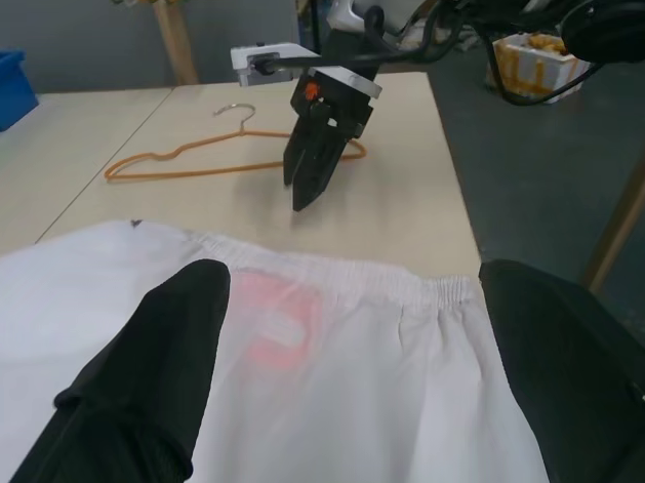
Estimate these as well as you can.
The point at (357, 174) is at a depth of 0.396 m.
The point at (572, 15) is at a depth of 0.280 m.
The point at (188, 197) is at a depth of 0.394 m.
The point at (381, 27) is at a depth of 0.292 m.
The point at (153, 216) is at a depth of 0.375 m.
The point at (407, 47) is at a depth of 0.294 m.
